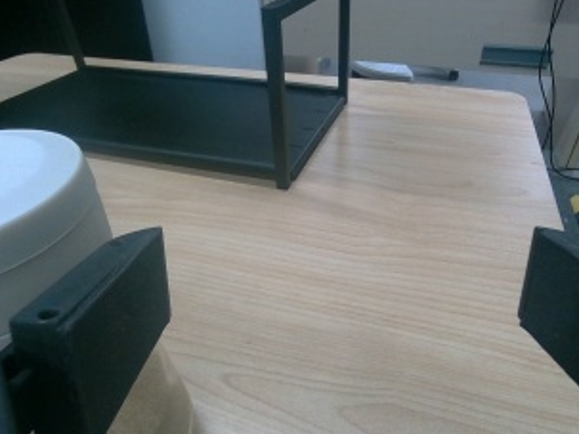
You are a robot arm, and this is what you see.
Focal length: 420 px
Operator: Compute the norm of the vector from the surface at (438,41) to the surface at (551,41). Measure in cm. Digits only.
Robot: 34.4
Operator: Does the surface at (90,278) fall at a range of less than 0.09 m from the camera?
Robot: Yes.
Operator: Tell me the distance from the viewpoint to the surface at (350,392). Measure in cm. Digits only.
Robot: 21.4
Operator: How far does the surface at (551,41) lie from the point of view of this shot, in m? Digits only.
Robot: 1.275
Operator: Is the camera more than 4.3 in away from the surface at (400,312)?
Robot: Yes.
